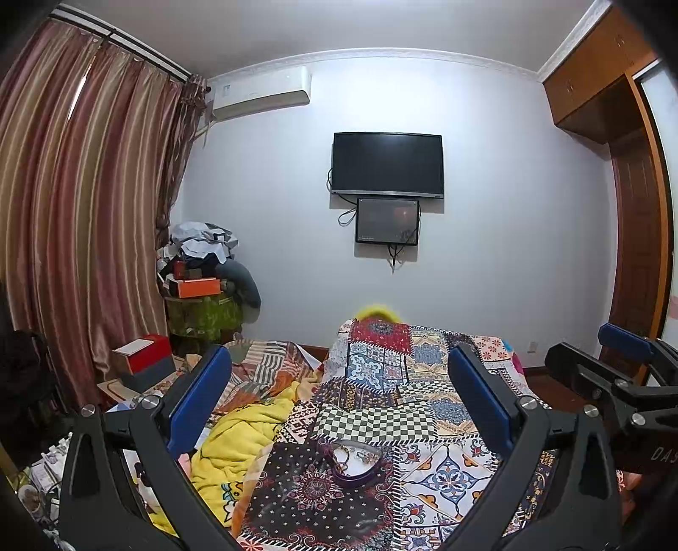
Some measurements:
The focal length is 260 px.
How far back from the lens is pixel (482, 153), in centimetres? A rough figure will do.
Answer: 147 centimetres from the camera.
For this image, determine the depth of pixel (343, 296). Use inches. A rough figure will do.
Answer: About 70 inches from the camera.
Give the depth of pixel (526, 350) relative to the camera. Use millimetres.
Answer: It's about 1567 millimetres away.
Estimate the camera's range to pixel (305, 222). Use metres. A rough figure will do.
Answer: Pixel (305, 222) sits about 1.76 metres away.
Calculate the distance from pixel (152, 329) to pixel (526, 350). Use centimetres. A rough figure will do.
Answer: Close to 273 centimetres.
